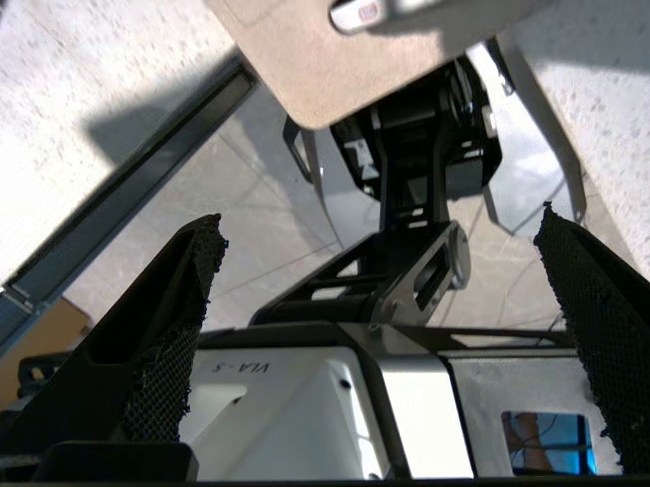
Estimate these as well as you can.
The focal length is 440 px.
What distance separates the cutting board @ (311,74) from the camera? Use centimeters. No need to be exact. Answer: It's 22 cm away.
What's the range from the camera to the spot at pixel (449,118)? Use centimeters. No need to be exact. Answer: About 99 cm.
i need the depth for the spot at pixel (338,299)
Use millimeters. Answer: 519 mm or so.
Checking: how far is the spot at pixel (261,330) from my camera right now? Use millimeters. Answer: Approximately 455 mm.
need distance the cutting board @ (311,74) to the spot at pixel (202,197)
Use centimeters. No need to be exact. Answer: That's roughly 183 cm.
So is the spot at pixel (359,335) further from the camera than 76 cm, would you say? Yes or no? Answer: no
